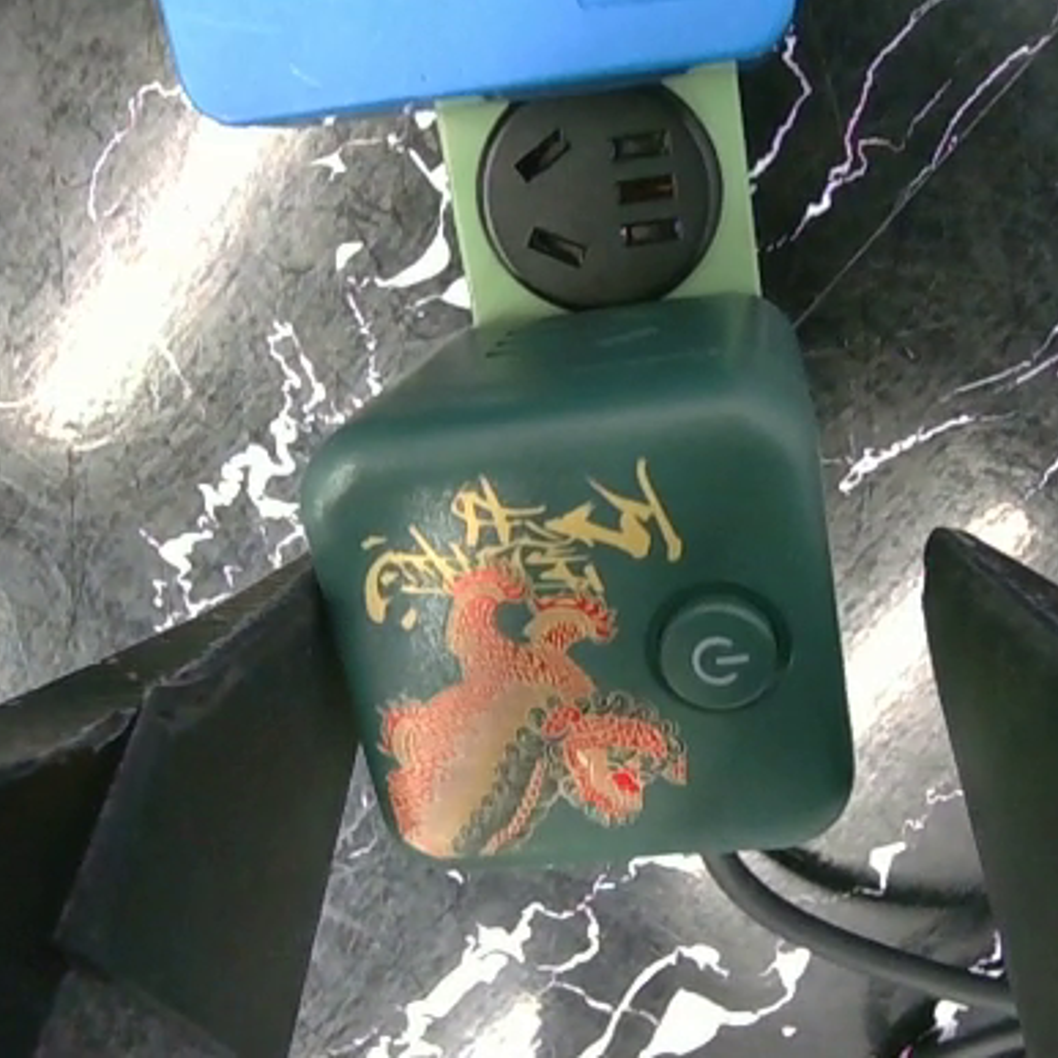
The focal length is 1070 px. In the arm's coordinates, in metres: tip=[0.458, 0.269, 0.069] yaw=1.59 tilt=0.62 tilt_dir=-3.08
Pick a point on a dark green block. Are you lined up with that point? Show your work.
Dark green block: pixel (586, 482)
Where the gripper would land if it went straight down: (648, 552)
Offset right in the image: about -0.005 m
Offset up in the image: about 0.022 m
Image right, in the arm's axes = (cos(yaw), sin(yaw)) = (cos(1.59), sin(1.59)) = (-0.019, 1.000)
Image up, in the arm's axes = (-sin(yaw), cos(yaw)) = (-1.000, -0.019)
Move = offset right * image right + offset up * image up = -0.005 * (-0.019, 1.000) + 0.022 * (-1.000, -0.019) = (-0.022, -0.005) m
New position = tip + move = (0.458, 0.269) + (-0.022, -0.005) = (0.436, 0.264) m
Distance to move = sqrt((-0.022)^2 + (-0.005)^2) = 0.023 m
Lined up (within 0.02 m)? 0.023 >= 0.02, so no
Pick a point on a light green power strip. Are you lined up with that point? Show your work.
Light green power strip: pixel (496, 293)
Where the gripper would land if it went straight down: (648, 552)
Offset right in the image: about -0.022 m
Offset up in the image: about 0.033 m
Image right, in the arm's axes = (cos(yaw), sin(yaw)) = (cos(1.59), sin(1.59)) = (-0.019, 1.000)
Image up, in the arm's axes = (-sin(yaw), cos(yaw)) = (-1.000, -0.019)
Move = offset right * image right + offset up * image up = -0.022 * (-0.019, 1.000) + 0.033 * (-1.000, -0.019) = (-0.033, -0.023) m
New position = tip + move = (0.458, 0.269) + (-0.033, -0.023) = (0.425, 0.246) m
Distance to move = sqrt((-0.033)^2 + (-0.023)^2) = 0.040 m
Lined up (within 0.02 m)? 0.040 >= 0.02, so no
